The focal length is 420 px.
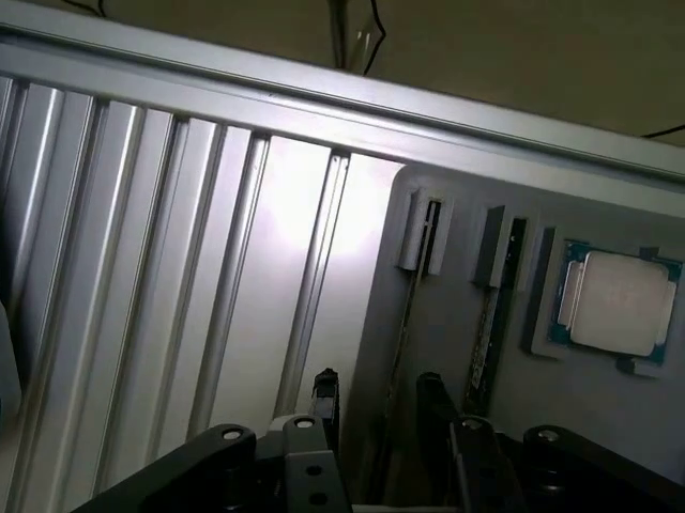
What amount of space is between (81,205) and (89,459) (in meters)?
0.124

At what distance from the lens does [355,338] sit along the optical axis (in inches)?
7.91

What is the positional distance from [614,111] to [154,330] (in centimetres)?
123.6

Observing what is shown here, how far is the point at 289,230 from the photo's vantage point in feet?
0.666

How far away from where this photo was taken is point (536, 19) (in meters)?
1.062

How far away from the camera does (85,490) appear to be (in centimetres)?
20.3

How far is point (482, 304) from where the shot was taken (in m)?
0.196

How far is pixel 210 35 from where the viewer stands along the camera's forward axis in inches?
41.59

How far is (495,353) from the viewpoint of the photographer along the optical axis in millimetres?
174

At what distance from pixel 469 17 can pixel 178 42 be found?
1.077 metres

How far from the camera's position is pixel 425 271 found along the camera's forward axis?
7.04 inches

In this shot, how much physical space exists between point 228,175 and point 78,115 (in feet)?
0.259

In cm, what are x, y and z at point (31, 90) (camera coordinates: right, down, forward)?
(-15.1, -8.3, 20.2)

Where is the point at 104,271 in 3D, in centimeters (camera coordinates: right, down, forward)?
(-11.5, 0.5, 20.3)

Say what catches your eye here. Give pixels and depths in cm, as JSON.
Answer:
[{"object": "ram", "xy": [405, 331], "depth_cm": 18.8}, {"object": "ribbed table", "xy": [214, 267], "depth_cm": 20.3}, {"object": "silver CPU", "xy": [615, 305], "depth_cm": 18.2}, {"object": "grey holder", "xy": [450, 321], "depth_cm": 19.6}]
